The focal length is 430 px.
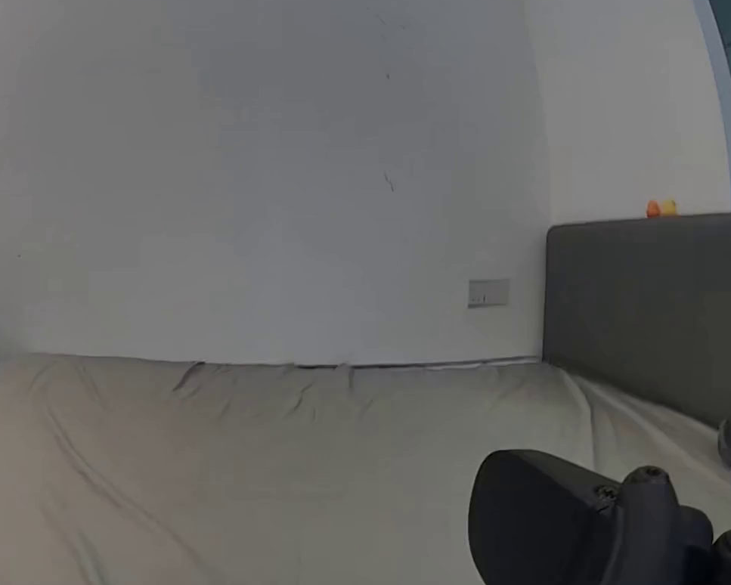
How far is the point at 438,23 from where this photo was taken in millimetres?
1480

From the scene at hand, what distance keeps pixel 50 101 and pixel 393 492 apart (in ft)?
5.415

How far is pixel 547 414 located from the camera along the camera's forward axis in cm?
108.4

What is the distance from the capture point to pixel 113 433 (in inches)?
31.93

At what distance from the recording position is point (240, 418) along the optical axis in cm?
100.7

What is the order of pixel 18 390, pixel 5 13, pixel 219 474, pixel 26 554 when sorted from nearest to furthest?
pixel 26 554
pixel 219 474
pixel 18 390
pixel 5 13

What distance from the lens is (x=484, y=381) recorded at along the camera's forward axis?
1384mm

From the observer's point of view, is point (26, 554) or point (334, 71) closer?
point (26, 554)

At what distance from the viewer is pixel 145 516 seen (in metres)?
0.564

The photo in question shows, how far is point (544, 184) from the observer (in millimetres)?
1631

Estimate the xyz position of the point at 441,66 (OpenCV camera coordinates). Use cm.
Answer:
(33.6, -83.6, 149.6)

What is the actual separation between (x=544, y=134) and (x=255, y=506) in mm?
1646

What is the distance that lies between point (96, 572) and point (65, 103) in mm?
1517

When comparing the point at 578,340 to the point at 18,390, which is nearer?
the point at 18,390

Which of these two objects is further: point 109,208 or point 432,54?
point 432,54

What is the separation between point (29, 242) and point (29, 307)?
251 millimetres

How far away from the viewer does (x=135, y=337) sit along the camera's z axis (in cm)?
134.8

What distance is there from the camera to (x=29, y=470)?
22.98 inches

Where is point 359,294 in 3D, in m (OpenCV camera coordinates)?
(-0.020, 0.007, 1.510)

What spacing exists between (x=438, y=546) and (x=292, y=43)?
1528 millimetres

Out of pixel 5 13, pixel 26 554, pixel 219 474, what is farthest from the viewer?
pixel 5 13

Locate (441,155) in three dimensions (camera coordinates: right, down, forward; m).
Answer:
(0.293, -0.486, 1.526)

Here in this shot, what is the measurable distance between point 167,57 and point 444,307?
4.460 ft
